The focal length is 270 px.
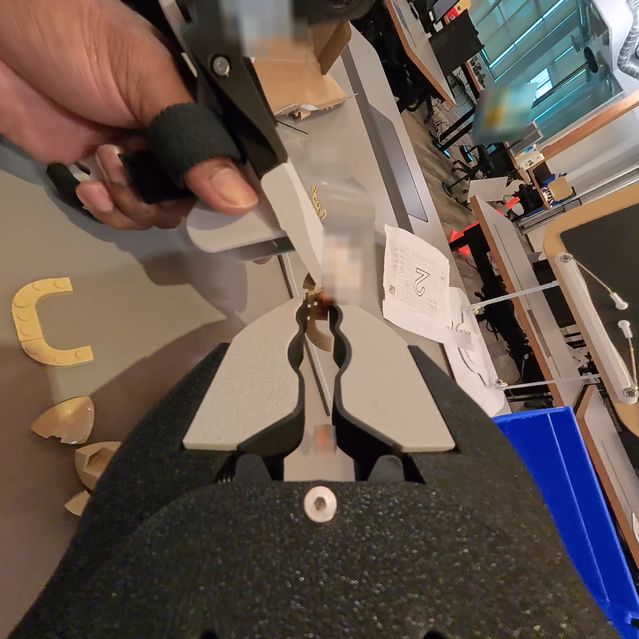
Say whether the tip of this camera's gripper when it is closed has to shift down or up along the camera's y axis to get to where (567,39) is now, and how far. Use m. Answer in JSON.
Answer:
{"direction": "up", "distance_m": 4.961}

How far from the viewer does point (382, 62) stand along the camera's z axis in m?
2.021

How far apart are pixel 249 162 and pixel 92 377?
0.137 metres

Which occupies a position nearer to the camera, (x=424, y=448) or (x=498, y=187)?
(x=424, y=448)

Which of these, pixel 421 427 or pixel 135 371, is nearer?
pixel 421 427

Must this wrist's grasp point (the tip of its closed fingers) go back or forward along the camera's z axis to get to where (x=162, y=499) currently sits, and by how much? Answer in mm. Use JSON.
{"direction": "back", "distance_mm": 91}

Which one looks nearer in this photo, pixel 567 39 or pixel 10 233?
pixel 10 233

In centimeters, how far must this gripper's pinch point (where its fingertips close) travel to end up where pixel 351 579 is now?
11.4

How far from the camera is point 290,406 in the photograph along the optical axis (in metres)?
0.072

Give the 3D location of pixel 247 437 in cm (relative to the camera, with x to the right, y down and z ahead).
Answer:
(-1.7, 2.8, 6.5)

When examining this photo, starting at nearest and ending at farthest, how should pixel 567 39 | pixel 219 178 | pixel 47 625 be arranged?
pixel 47 625 → pixel 219 178 → pixel 567 39

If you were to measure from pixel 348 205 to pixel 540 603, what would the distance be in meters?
0.298

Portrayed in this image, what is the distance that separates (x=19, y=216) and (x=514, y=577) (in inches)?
9.40

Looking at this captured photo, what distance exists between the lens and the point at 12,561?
0.109 meters

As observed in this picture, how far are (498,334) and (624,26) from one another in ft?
21.688

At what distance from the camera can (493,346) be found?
295.3 centimetres

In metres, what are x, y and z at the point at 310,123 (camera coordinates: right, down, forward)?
(-0.013, -0.269, 0.368)

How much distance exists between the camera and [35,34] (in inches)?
3.66

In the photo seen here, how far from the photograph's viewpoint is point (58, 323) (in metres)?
0.141

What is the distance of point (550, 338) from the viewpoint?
151.9 centimetres

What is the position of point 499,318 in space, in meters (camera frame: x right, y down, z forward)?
(1.080, -0.009, 1.607)

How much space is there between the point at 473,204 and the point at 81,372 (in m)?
1.822

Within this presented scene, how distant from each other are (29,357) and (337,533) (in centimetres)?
16.9

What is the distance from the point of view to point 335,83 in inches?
17.81

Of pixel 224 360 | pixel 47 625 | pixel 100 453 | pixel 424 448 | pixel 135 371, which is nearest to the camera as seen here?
pixel 47 625

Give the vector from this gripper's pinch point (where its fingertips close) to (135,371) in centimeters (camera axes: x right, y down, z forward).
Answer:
(-10.7, 4.0, 1.2)

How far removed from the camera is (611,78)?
4.915 metres
